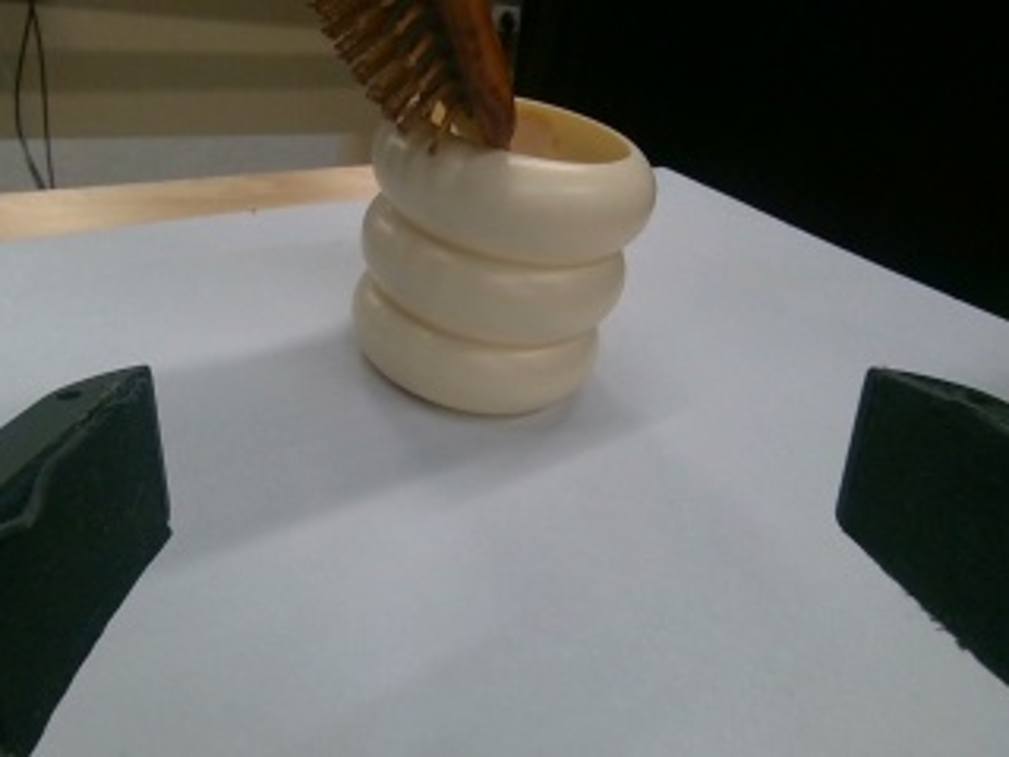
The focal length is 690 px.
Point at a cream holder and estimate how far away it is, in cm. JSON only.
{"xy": [499, 228], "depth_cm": 21.7}
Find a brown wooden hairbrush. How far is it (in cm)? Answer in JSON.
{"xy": [417, 45], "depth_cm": 18.6}
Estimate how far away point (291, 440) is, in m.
0.239
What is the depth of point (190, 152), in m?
1.489
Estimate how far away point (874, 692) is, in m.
0.196
